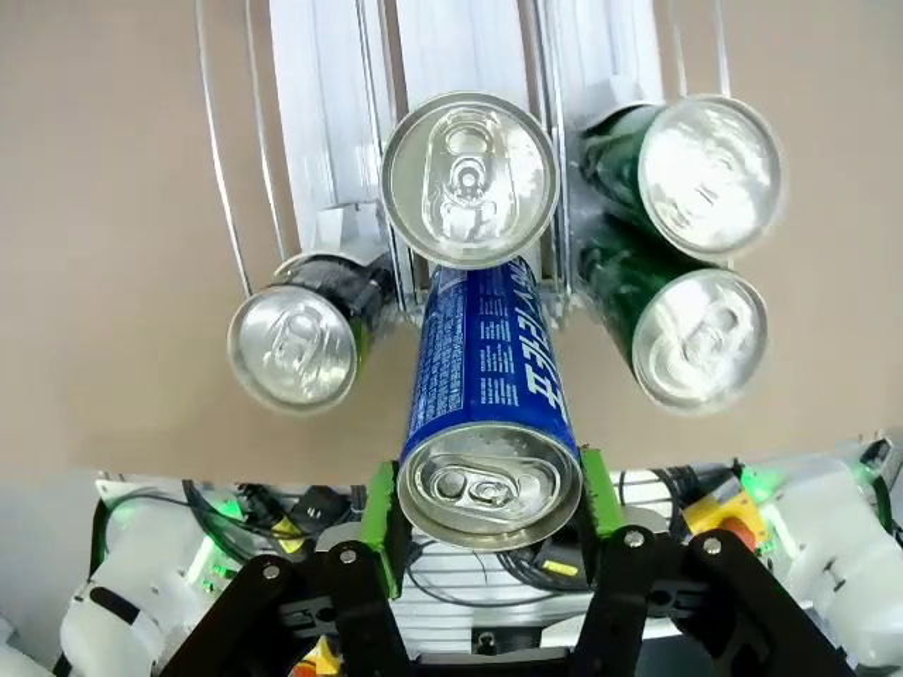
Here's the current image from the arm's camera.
**How wide is the can @ (469, 179), so I know how far to open the claw in meters?**
It's about 0.051 m across.

**If I'm looking through this camera, how far away is the can @ (469, 179) in meters?**
The camera is 0.140 m from the can @ (469, 179).

